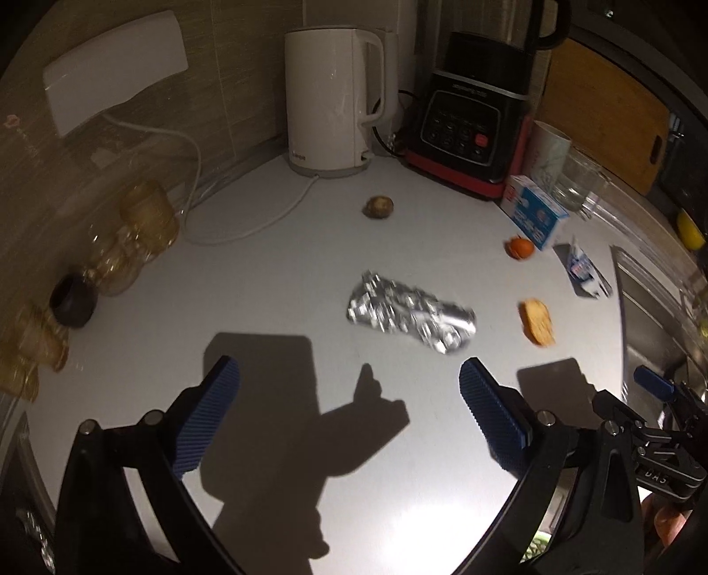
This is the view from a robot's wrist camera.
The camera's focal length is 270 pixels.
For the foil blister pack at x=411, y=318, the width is 4.7 cm.
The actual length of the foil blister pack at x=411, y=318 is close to 12.5 cm.
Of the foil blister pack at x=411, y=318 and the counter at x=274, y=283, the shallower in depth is the foil blister pack.
